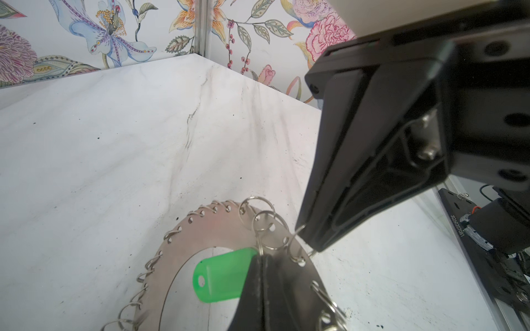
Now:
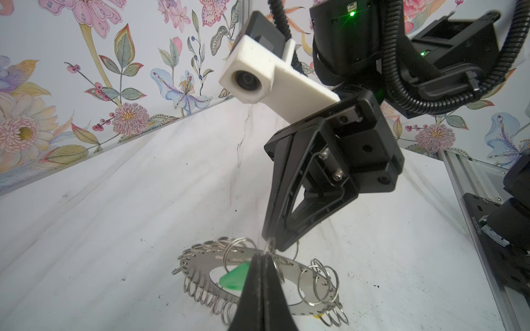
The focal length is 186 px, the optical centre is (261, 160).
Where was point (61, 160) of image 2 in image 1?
out of view
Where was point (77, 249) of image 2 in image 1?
out of view
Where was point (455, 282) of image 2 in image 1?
[456, 302]
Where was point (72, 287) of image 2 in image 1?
out of view
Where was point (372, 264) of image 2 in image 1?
[370, 290]
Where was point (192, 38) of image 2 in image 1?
out of view
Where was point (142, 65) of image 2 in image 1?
out of view
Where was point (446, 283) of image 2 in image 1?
[448, 306]
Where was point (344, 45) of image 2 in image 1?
moved
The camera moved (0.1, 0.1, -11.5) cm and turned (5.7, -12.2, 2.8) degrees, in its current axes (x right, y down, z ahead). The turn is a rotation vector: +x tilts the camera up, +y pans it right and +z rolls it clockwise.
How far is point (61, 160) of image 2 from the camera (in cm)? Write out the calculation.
In image 1: out of view, so can't triangulate
Depth by eye ≈ 39.1 cm
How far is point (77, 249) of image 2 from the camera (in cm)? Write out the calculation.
In image 1: out of view, so can't triangulate
Depth by eye ≈ 25.3 cm
